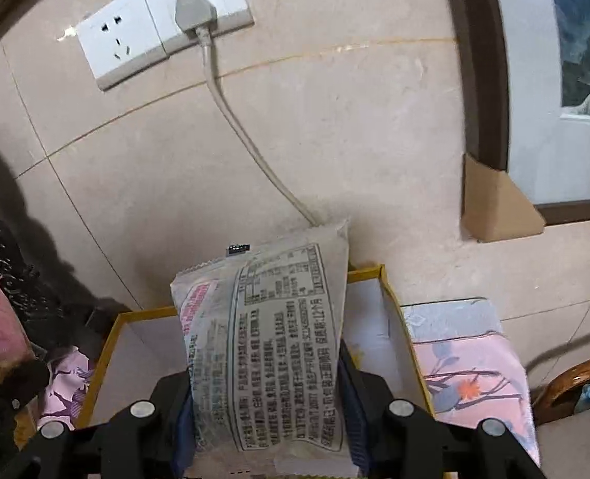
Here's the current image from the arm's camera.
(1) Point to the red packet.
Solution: This photo doesn't show any red packet.
(2) Guess how far the floral pink cloth at pixel (469, 369) is from the lens. Answer in cm.
Solution: Maybe 31.1 cm.
(3) At which pixel can you see the pale grey snack packet, and how far away, in cm?
Solution: (273, 344), 9.2 cm
